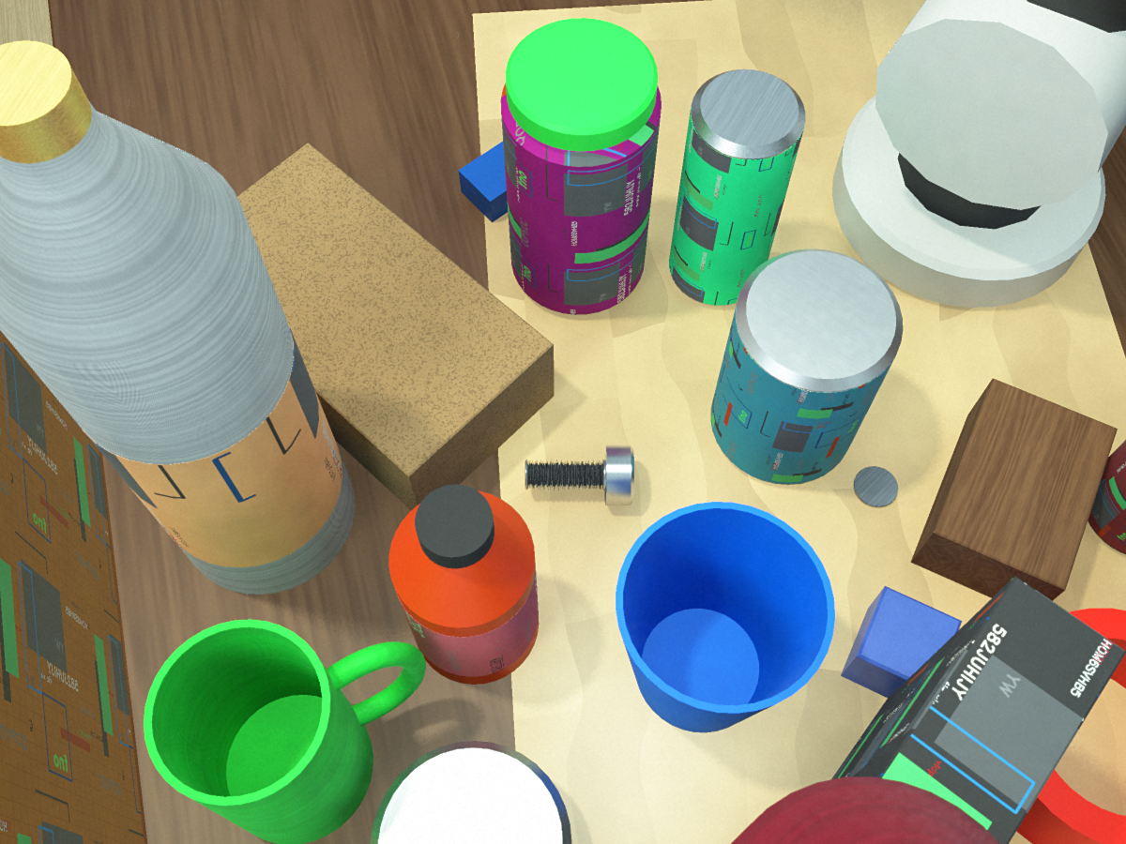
The surface at <492, 141> appears at a camera distance of 70.9 cm.
The camera sees the surface at <0, 340> at a depth of 119.4 cm.
Out of the bottle at <467, 583> and the mug at <265, 724>, the one further from the camera is the mug.
The distance from the camera to the surface at <402, 681> is 52.1 cm.
Between the jar at <580, 162> and the surface at <37, 316>, the object deeper in the scene is the jar at <580, 162>.
The box at <393, 331> appears at a camera distance of 58.6 cm.
